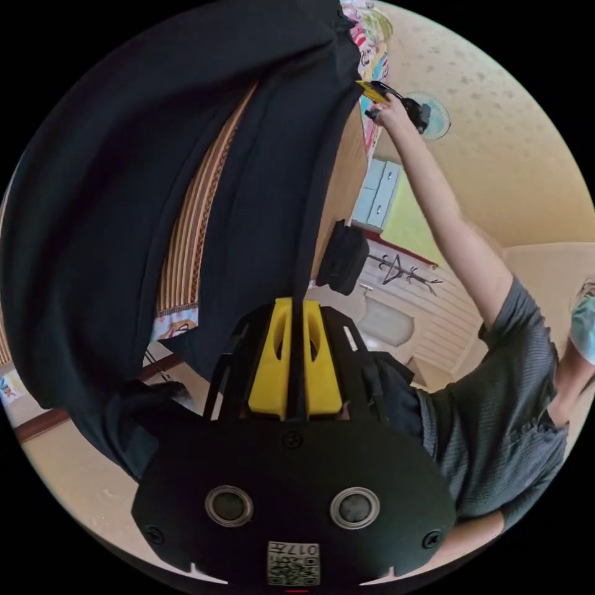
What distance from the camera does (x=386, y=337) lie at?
293.6cm

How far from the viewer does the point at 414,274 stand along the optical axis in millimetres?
2413

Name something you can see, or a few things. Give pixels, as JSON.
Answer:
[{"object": "grey short sleeve", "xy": [496, 427]}, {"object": "black pants", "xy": [124, 204]}]

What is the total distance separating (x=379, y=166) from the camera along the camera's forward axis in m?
1.723

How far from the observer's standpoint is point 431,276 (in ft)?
7.730

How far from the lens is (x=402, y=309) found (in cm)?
270.8

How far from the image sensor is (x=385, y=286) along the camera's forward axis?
267.1 cm

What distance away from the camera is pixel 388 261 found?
2.476 m

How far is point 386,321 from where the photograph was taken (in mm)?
2859
